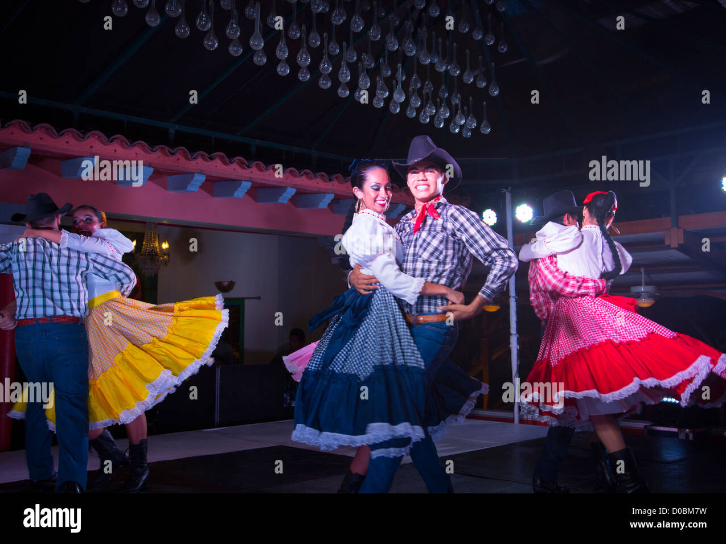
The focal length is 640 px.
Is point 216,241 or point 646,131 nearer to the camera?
point 646,131

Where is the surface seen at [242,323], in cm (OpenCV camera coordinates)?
(-196, 84, 1044)

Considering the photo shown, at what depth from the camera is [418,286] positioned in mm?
2833

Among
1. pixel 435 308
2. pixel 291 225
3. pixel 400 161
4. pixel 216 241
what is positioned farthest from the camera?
pixel 216 241

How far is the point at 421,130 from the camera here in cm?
819

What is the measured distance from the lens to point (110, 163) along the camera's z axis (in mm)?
5558

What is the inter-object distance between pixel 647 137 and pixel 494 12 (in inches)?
109

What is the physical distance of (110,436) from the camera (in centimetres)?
423

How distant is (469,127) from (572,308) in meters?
3.34

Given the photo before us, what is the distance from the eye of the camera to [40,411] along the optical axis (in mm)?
3519

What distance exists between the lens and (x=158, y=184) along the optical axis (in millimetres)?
6299

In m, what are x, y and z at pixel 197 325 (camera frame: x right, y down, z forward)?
(-1.05, 0.34, 4.07)

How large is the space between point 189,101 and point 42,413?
3.85 metres

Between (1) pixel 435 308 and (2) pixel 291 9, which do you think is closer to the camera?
(1) pixel 435 308

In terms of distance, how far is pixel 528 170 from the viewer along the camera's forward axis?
8.81m

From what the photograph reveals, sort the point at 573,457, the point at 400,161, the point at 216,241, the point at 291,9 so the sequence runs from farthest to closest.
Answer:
1. the point at 216,241
2. the point at 291,9
3. the point at 573,457
4. the point at 400,161

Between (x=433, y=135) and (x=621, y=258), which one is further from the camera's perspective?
(x=433, y=135)

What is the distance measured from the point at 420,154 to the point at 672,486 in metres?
2.46

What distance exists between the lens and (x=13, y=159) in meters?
5.02

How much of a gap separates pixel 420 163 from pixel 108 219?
448cm

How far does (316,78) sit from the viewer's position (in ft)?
23.5

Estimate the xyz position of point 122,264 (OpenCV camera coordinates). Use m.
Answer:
(-1.50, -0.05, 3.99)

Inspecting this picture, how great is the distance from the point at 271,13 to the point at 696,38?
169 inches
